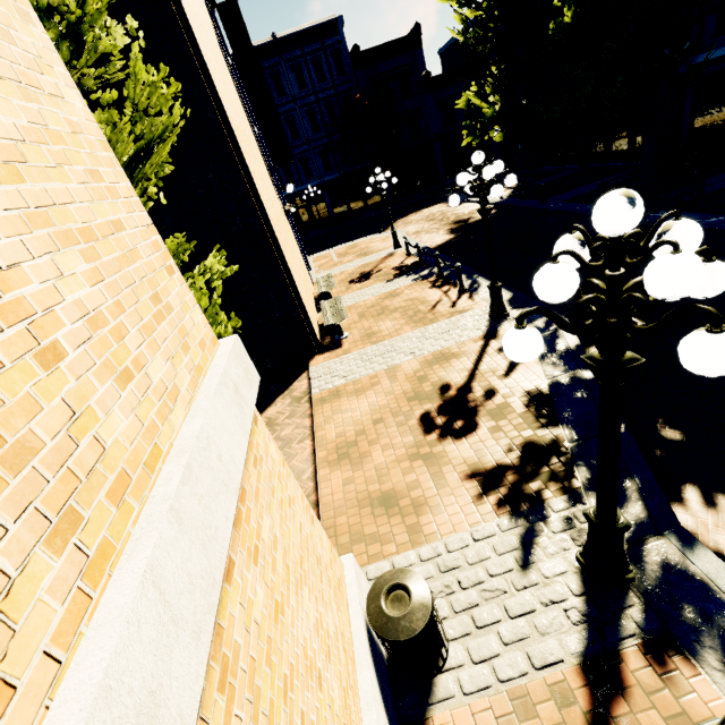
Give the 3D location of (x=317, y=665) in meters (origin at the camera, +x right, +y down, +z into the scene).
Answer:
(-0.27, 1.85, 2.21)

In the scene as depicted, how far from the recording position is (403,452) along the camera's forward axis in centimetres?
604

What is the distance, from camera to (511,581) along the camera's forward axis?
3910 mm

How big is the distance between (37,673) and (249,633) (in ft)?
3.33

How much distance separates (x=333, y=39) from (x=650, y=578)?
119ft

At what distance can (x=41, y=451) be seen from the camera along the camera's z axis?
0.95 meters

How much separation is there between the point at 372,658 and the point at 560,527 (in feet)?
8.43

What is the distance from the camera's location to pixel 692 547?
367 centimetres

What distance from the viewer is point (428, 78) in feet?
94.1

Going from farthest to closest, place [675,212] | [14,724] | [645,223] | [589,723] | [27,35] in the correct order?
[645,223], [589,723], [675,212], [27,35], [14,724]

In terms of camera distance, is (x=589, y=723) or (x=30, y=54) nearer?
(x=30, y=54)

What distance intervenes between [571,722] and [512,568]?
4.12ft

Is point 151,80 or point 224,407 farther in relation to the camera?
point 151,80

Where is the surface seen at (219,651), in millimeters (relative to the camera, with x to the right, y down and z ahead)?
(-540, 1090, 1365)

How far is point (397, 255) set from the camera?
17.0 metres

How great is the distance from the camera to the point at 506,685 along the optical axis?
322cm

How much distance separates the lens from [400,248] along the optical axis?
17797 millimetres

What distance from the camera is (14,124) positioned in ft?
4.17

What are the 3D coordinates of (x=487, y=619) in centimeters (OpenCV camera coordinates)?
(127, 261, 369)

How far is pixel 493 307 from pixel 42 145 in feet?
28.3

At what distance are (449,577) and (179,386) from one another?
3.83m

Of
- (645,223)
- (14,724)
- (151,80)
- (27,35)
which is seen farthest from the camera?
(645,223)

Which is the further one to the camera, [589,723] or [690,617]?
[690,617]
